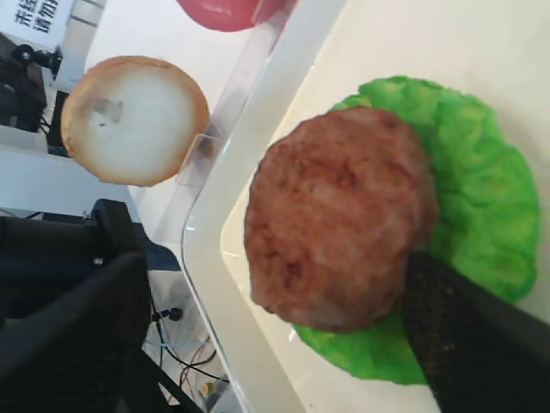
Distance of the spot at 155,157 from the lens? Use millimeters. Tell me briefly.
The spot at 155,157 is at a depth of 301 millimeters.
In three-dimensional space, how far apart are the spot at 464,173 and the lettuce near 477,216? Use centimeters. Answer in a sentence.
In the real scene, the spot at 464,173 and the lettuce near 477,216 are separated by 1.6 centimeters, point to point.
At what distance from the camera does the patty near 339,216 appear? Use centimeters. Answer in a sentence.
In this image, the depth of the patty near 339,216 is roughly 13.6 centimeters.
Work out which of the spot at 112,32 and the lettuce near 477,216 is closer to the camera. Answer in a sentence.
Of the spot at 112,32 and the lettuce near 477,216, nearest the camera position is the lettuce near 477,216.
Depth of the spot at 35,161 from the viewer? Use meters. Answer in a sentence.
The estimated depth of the spot at 35,161 from the camera is 0.814 meters.
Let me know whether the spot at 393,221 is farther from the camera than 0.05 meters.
Yes.
